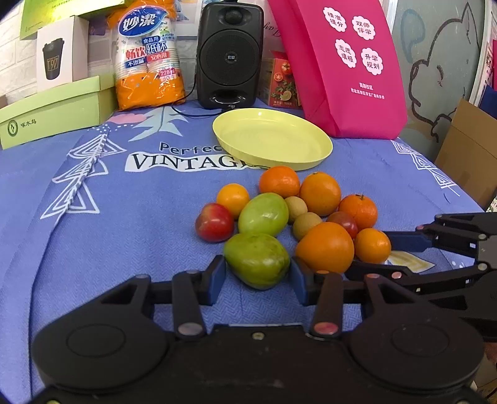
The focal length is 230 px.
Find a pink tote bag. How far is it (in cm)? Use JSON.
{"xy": [339, 45], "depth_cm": 37.8}
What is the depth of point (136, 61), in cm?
34.7
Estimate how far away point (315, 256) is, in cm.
15.2
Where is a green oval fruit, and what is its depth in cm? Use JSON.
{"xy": [257, 258], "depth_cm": 13.5}
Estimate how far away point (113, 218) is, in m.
0.18
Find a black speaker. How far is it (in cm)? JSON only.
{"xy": [232, 27], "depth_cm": 33.9}
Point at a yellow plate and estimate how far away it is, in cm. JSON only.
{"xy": [268, 138], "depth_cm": 35.1}
